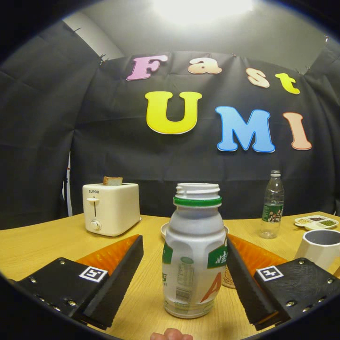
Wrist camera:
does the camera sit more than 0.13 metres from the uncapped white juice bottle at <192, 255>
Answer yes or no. no
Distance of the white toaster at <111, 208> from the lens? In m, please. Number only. 0.360
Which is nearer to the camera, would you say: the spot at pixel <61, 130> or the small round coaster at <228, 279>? small round coaster at <228, 279>
